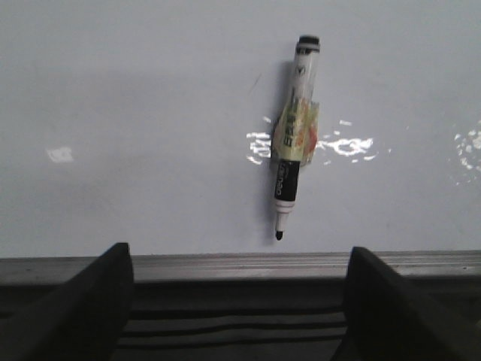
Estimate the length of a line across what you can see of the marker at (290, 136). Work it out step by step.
True size ≈ 1.4 cm
Edge pixels: (282, 135), (303, 139)
Size in the image = √((303 - 282)² + (139 - 135)²) = 21 px
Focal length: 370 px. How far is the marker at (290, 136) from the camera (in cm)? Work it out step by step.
Depth = focal length × true size / size in the image = 370 × 1.4 / 21 = 24.7 cm
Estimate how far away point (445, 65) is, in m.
0.254
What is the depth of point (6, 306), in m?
0.250
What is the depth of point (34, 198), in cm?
24.4
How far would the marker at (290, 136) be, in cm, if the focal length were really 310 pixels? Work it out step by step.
Depth = focal length × true size / size in the image = 310 × 1.4 / 21 = 20.7 cm
